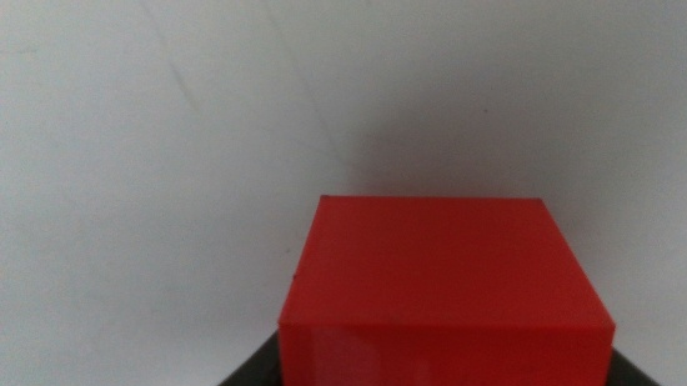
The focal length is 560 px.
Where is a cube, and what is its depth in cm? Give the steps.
Position in the image: (444, 326)
Opposite edges: (279, 322), (612, 322)
Span in the image = 612 − 279 = 333 px
Real span ≈ 4.9 cm
Distance = focal length × real span / span in the image = 560 × 4.9 / 333 = 8.2 cm
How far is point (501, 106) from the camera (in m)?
0.124
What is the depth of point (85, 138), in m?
0.125
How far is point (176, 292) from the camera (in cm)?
13.7
